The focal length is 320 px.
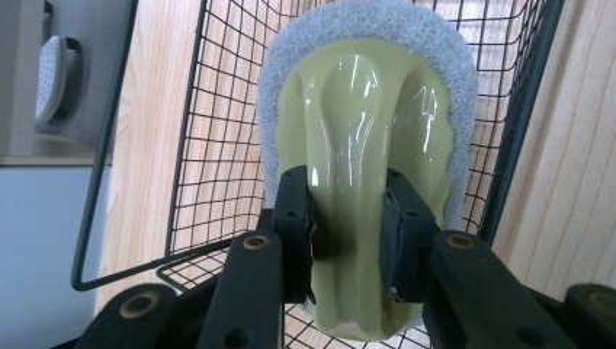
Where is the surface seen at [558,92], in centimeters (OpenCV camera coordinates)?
(12.3, -4.0, 15.4)

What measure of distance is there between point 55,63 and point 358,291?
178.1cm

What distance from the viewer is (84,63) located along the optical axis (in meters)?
1.434

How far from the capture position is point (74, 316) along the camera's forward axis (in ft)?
3.875

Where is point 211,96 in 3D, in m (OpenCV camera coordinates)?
(-0.080, -0.065, 0.262)

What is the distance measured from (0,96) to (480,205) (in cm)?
127.8

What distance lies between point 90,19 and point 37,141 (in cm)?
59.1

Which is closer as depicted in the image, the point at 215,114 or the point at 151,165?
the point at 215,114

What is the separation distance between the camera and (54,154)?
1.122 metres

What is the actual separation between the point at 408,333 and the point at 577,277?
93 mm

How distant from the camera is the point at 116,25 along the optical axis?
131.9cm

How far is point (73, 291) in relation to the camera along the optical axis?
1163mm

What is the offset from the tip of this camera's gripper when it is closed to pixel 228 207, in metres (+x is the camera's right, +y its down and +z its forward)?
(-0.075, 0.019, 0.146)

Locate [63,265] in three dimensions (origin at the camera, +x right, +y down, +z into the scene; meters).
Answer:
(-0.877, 0.324, 1.119)

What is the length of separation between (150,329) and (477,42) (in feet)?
0.624

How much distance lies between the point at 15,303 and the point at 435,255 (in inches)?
56.16

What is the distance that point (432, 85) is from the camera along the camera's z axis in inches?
3.80

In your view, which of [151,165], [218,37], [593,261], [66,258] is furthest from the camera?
[66,258]

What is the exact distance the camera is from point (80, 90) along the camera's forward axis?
145.7cm

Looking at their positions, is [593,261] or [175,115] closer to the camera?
[593,261]

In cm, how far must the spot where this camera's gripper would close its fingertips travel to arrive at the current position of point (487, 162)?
10.5

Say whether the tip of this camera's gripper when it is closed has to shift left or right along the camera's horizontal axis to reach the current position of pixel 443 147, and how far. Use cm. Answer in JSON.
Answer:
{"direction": "right", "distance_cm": 3.4}

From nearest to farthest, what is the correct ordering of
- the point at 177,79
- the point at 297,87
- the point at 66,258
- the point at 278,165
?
1. the point at 297,87
2. the point at 278,165
3. the point at 177,79
4. the point at 66,258

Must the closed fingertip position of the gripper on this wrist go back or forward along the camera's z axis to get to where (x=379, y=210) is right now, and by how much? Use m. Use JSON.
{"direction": "back", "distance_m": 0.028}

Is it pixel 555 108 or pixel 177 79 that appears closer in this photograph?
pixel 555 108

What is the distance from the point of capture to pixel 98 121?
1395 millimetres

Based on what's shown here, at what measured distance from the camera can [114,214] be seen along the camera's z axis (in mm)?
339
